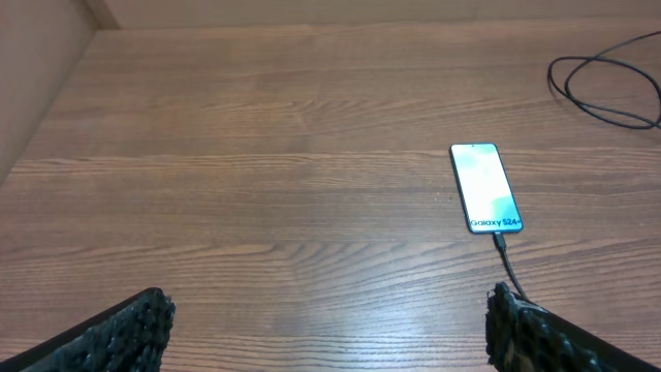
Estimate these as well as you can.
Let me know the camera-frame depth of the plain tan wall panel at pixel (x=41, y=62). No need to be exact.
25 in.
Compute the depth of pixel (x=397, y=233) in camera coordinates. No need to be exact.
19 in.
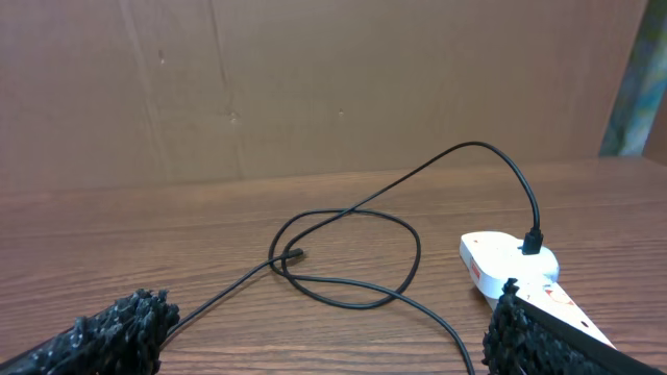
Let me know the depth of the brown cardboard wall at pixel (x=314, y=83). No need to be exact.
22 in.
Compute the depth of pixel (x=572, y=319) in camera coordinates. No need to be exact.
10 in.
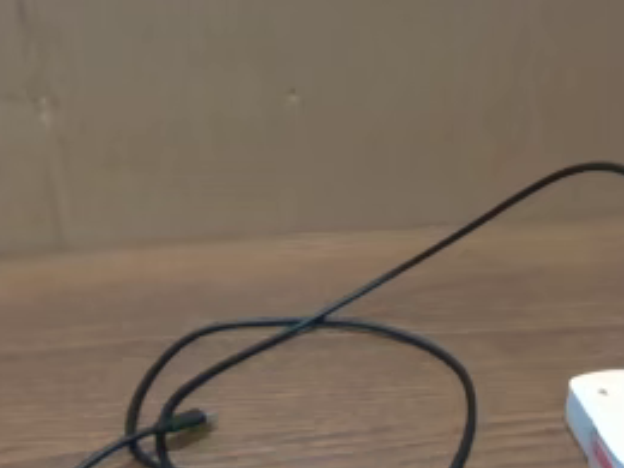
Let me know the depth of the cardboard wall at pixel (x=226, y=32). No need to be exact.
23 in.
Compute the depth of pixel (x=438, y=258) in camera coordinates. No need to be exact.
23 in.
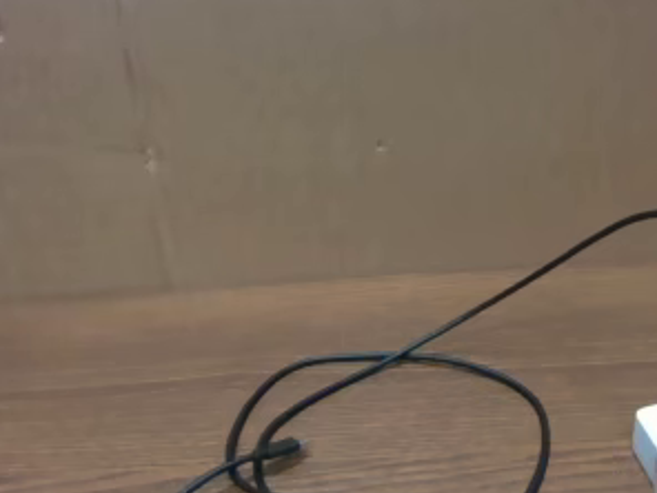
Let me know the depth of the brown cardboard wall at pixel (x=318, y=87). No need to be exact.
23 in.
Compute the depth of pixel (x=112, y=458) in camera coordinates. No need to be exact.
17 in.
